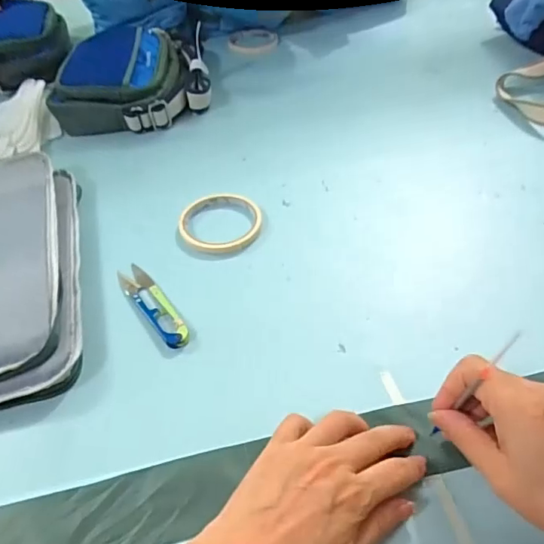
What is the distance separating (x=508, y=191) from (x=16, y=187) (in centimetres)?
54.8

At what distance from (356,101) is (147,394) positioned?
506mm

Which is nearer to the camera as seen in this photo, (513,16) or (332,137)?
(332,137)

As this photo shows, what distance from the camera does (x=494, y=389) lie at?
30.2cm

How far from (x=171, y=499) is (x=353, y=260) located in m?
0.275

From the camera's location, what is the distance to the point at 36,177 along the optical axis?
0.569 m

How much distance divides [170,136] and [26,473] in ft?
1.492

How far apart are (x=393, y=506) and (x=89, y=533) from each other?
20.3cm

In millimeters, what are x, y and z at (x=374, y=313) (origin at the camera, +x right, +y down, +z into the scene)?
(92, 38, 458)

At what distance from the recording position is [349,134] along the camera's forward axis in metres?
0.667

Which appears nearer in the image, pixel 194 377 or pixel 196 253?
pixel 194 377

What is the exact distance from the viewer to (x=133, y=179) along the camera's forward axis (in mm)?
619

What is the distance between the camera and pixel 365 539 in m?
0.305

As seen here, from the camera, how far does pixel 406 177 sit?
0.604 metres

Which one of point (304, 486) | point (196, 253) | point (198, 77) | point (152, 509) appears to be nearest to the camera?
point (304, 486)

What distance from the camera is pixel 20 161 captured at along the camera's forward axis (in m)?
0.604

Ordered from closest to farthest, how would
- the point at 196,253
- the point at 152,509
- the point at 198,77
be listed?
the point at 152,509, the point at 196,253, the point at 198,77

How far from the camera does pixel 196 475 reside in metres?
0.364

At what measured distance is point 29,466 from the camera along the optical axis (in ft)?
1.245

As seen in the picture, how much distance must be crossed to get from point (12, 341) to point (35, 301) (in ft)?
0.140

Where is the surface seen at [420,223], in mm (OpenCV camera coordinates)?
(159, -52, 542)

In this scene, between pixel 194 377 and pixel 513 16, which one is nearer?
pixel 194 377

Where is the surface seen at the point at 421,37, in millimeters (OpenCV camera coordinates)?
(245, -384, 827)
